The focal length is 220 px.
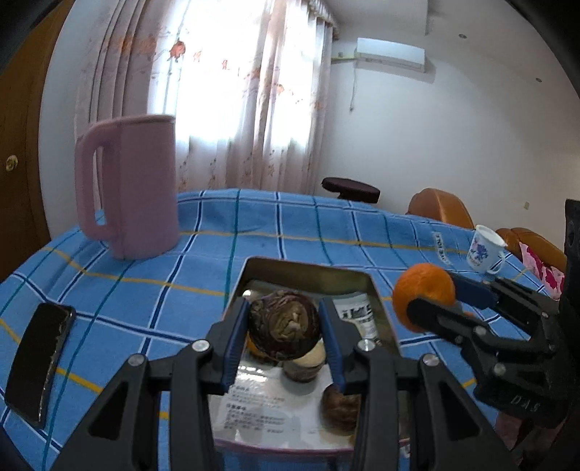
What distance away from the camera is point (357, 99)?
2.041 meters

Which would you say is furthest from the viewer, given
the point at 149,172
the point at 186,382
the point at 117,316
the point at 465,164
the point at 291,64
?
the point at 465,164

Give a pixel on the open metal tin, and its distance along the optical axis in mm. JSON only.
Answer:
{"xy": [308, 270], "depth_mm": 258}

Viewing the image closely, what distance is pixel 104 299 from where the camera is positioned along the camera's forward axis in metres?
0.198

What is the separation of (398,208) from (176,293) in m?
2.596

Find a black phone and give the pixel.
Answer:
(38, 362)

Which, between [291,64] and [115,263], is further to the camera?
[291,64]

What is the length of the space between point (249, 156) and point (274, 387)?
4.514 ft

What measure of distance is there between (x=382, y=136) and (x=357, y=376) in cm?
265.4

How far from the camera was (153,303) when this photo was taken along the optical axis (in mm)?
214

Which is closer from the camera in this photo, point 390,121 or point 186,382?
point 186,382

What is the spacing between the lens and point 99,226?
0.223 meters

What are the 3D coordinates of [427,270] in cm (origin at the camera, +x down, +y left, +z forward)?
(1.4, -9.3, 12.2)

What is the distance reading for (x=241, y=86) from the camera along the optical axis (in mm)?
1075

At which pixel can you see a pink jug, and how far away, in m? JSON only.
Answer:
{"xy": [131, 185], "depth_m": 0.243}

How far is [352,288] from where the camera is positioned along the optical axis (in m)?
0.262

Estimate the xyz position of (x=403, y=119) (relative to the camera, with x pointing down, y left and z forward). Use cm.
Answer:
(-143.5, -133.7, 190.9)

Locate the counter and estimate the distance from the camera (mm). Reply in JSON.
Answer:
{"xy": [181, 283], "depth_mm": 256}

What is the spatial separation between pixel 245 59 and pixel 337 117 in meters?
1.574

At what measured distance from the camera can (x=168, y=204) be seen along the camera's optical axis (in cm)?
31.0

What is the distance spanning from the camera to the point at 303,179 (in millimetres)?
2235
